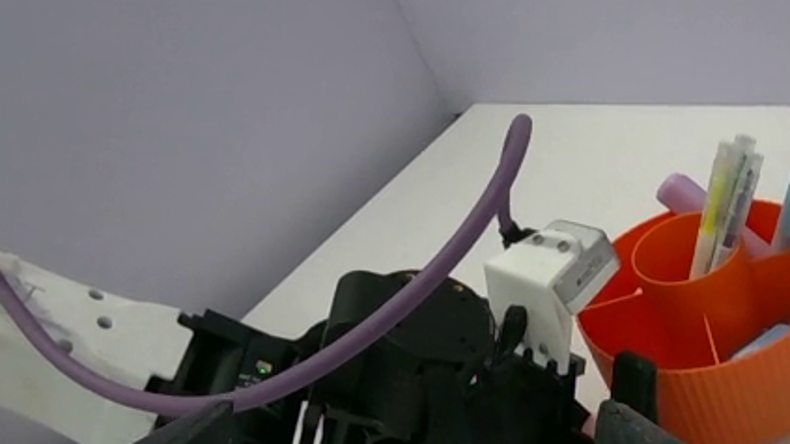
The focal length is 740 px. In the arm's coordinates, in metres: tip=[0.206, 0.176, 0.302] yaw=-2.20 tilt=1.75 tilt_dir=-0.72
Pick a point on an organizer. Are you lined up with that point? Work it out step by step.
Organizer: pixel (729, 405)
Spot straight below the gripper: below the picture
Error right in the picture ≈ 0.066 m
Error up in the picture ≈ 0.178 m
Picture right, in the arm's axes = (cos(yaw), sin(yaw)) = (cos(-2.20), sin(-2.20)) = (-0.589, -0.808)
Picture up, in the arm's axes = (-sin(yaw), cos(yaw)) = (0.808, -0.589)
Move = error right × picture right + error up × picture up = 0.066 × (-0.589, -0.808) + 0.178 × (0.808, -0.589) = (0.105, -0.158) m
New position = tip + move = (0.206, 0.176) + (0.105, -0.158) = (0.311, 0.018) m
Distance to move = √(0.105² + (-0.158)²) = 0.190 m
Lined up (within 0.02 m)? 0.190 ≥ 0.02, so no
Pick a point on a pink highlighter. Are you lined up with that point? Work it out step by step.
Pink highlighter: pixel (682, 194)
Spot straight below the gripper: below the picture
Error right in the picture ≈ 0.087 m
Error up in the picture ≈ 0.303 m
Picture right, in the arm's axes = (cos(yaw), sin(yaw)) = (cos(-2.20), sin(-2.20)) = (-0.589, -0.808)
Picture up, in the arm's axes = (-sin(yaw), cos(yaw)) = (0.808, -0.589)
Move = error right × picture right + error up × picture up = 0.087 × (-0.589, -0.808) + 0.303 × (0.808, -0.589) = (0.194, -0.249) m
New position = tip + move = (0.206, 0.176) + (0.194, -0.249) = (0.400, -0.073) m
Distance to move = √(0.194² + (-0.249)²) = 0.316 m
Lined up (within 0.02 m)? 0.316 ≥ 0.02, so no
